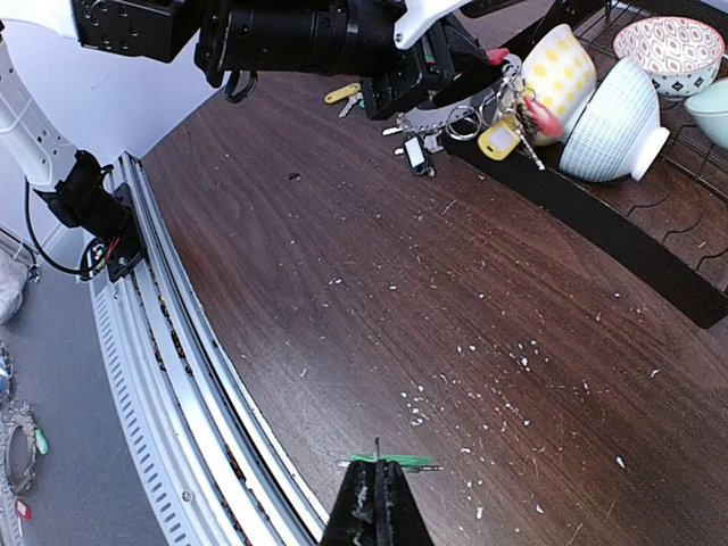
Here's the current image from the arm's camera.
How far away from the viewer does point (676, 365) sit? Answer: Roughly 0.215 meters
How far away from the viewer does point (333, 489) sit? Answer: Roughly 0.257 meters
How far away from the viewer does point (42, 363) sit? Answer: Roughly 0.430 meters
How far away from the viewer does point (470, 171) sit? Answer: Roughly 0.346 meters
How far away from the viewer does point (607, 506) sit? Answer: Roughly 0.192 meters
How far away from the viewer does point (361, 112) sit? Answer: Roughly 0.433 meters
